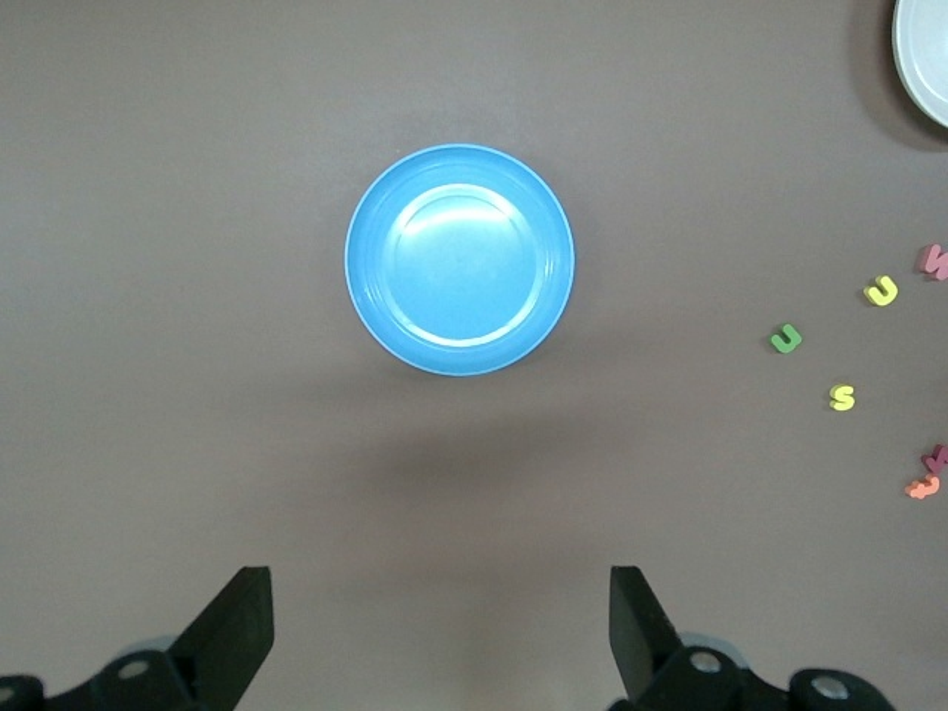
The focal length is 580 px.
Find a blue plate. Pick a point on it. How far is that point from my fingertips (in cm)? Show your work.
Where the fingertips would meet: pixel (442, 579), depth: about 16.4 cm
Blue plate: pixel (459, 259), depth: about 51.0 cm
Forward = object depth - fingertip depth = 51.0 - 16.4 = 34.6 cm
Right of the fingertips: about -0.6 cm
Down from the fingertips: about -15.3 cm
Straight-line distance = sqrt(forward^2 + right^2 + down^2) = sqrt(34.6^2 + (-0.6)^2 + (-15.3)^2) = 37.8 cm
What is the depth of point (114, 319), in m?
0.513
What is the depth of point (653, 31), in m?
0.485
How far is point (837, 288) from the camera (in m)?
0.536
